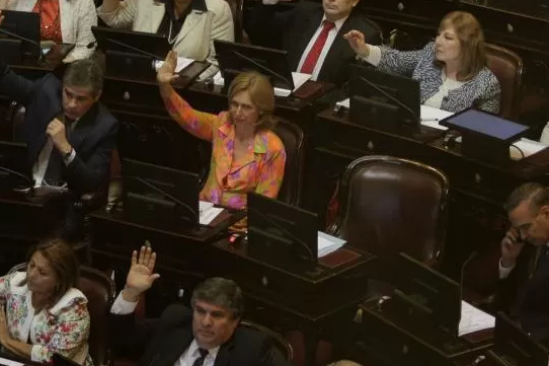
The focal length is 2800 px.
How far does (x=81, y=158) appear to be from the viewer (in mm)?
12123

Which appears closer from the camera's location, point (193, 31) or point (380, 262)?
point (380, 262)

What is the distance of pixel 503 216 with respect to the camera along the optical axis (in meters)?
11.5

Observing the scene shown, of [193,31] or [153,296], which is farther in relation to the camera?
[193,31]

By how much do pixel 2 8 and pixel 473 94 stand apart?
277 cm

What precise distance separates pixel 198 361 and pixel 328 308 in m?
0.71

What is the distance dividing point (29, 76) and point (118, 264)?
7.99 feet

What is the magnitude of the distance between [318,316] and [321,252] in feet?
1.32

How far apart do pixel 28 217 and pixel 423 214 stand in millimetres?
1643

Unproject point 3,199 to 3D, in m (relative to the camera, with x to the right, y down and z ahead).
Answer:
(-1.12, 0.07, 11.60)

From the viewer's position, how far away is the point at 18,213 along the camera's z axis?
11608mm

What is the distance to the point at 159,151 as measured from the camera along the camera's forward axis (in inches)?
526

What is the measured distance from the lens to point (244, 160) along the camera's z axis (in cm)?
1181

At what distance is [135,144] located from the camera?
44.1ft

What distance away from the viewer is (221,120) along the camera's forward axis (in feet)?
39.5

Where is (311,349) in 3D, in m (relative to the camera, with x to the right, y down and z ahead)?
(0.14, 0.64, 10.80)

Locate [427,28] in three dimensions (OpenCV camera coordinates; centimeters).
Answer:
(77, -78, 1411)

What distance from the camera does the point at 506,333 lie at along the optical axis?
9.17 metres

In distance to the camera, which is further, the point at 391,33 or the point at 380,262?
the point at 391,33

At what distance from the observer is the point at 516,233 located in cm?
1101

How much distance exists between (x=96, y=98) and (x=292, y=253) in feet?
6.85
